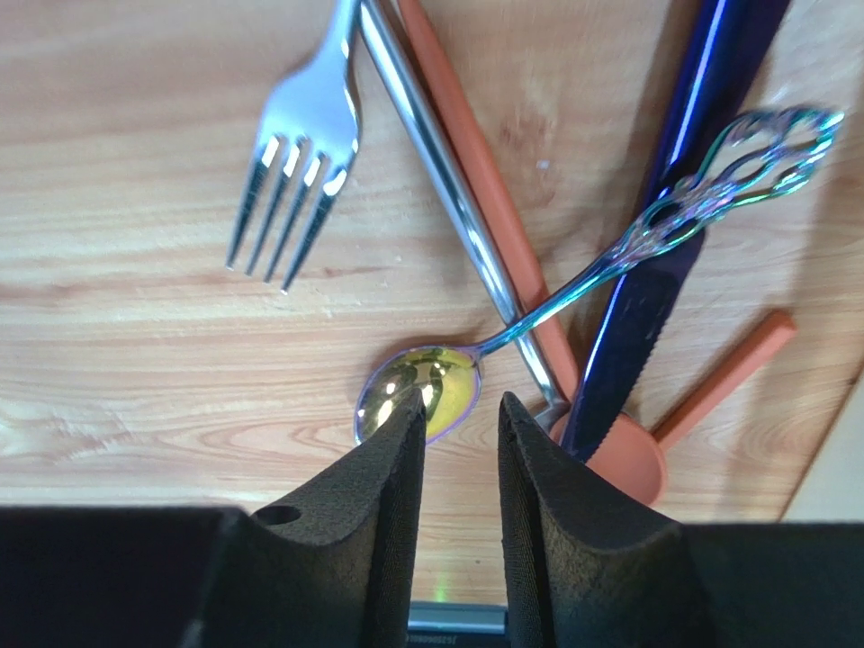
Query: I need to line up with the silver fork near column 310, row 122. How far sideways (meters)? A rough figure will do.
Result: 0.04 meters to the left
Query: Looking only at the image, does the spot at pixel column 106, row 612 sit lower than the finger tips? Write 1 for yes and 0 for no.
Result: 1
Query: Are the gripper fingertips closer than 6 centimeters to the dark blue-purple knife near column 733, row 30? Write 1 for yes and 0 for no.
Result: 0
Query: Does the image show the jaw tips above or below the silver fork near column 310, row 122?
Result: below
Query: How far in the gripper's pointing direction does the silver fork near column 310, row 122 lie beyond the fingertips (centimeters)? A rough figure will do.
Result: 5 centimeters
